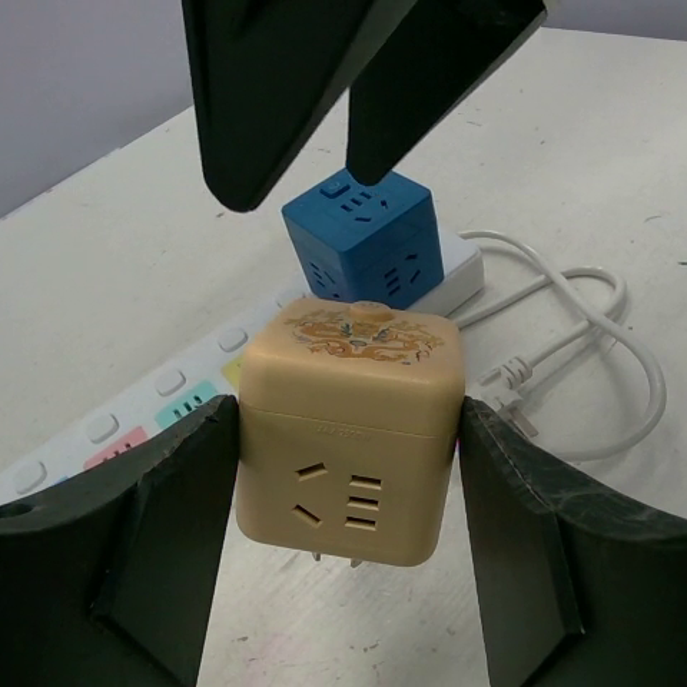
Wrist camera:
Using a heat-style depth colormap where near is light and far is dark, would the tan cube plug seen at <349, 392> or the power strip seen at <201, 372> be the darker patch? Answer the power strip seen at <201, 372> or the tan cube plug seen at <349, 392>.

the power strip

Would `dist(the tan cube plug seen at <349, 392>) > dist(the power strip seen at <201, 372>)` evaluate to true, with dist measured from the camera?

no

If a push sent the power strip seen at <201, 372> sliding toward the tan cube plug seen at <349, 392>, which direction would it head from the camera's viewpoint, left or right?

right

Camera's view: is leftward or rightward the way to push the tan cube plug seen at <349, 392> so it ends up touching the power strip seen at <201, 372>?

leftward

